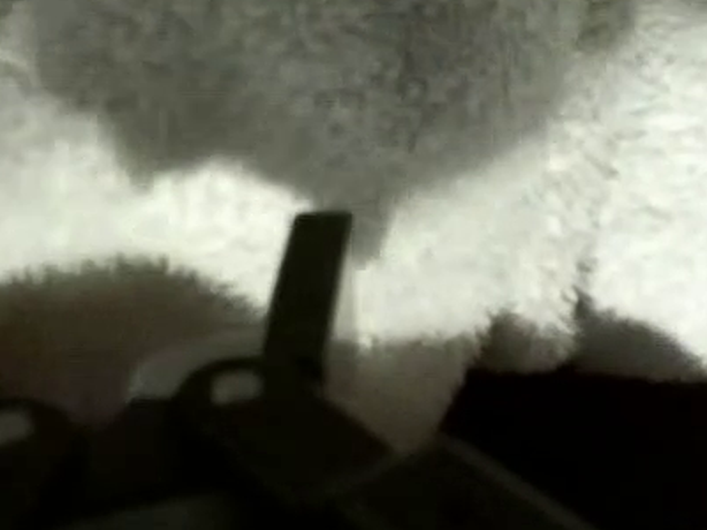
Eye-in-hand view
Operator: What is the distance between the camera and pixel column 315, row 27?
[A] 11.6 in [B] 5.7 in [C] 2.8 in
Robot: B
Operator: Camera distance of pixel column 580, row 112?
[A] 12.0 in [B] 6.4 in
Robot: B
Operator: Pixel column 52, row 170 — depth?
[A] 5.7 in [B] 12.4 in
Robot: A
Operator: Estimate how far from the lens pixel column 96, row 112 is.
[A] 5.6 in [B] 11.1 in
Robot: A
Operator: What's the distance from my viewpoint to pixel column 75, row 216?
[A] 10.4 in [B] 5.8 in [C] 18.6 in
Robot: B
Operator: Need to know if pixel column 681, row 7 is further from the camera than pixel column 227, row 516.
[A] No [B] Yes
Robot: B
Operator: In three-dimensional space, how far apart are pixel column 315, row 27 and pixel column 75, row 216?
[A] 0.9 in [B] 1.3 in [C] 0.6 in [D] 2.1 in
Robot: B
